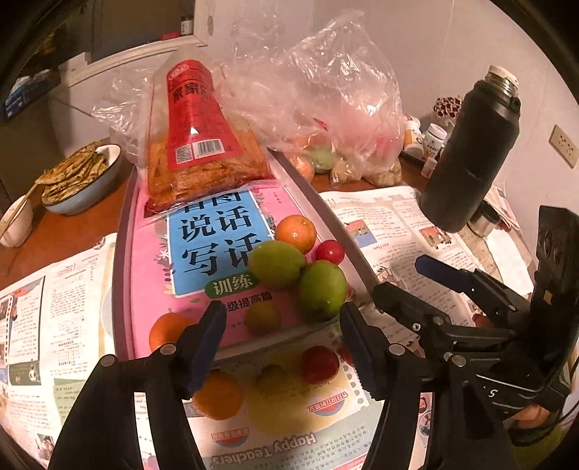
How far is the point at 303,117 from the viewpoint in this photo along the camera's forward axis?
0.27m

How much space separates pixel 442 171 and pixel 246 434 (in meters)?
0.41

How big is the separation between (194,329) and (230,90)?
288 millimetres

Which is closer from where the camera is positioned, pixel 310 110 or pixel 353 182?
pixel 310 110

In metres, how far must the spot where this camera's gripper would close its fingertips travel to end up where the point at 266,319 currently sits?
0.04

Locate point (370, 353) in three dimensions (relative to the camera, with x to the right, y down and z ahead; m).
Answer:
(0.033, 0.042, 0.076)

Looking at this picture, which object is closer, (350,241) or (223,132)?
(350,241)

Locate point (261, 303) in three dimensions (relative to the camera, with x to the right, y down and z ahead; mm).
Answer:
(-19, 45, 173)

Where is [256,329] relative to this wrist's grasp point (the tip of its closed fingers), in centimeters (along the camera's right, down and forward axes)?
(-2.3, 3.0, 3.4)

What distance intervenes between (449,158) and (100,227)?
52.6 centimetres

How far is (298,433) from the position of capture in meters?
0.13

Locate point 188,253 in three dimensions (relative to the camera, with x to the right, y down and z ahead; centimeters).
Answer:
(-10.1, 0.7, 21.9)

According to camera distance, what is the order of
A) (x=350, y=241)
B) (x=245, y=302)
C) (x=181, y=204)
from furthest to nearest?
(x=181, y=204), (x=350, y=241), (x=245, y=302)

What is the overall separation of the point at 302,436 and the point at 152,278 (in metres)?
0.20

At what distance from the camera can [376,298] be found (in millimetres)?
133

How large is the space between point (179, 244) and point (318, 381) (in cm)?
19.3

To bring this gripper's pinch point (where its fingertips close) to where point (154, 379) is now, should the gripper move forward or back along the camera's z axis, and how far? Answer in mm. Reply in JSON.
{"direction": "back", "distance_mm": 74}

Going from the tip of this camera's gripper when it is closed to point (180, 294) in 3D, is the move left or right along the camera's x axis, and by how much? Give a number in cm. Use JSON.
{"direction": "left", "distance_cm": 9.7}

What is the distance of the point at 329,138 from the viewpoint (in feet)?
0.99

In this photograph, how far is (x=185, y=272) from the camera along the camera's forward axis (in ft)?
0.67

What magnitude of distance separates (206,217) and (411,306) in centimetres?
23.3

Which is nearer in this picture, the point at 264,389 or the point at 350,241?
the point at 264,389

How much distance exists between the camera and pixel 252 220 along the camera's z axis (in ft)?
0.85

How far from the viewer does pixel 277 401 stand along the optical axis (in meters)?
0.15

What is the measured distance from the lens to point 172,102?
0.22 m

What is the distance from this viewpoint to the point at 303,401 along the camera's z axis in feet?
0.49

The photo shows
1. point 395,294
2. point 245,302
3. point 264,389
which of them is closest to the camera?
point 395,294
